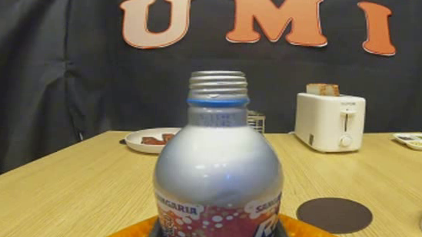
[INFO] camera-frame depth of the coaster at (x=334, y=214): 230mm.
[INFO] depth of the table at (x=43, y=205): 243mm.
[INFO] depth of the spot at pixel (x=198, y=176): 98mm.
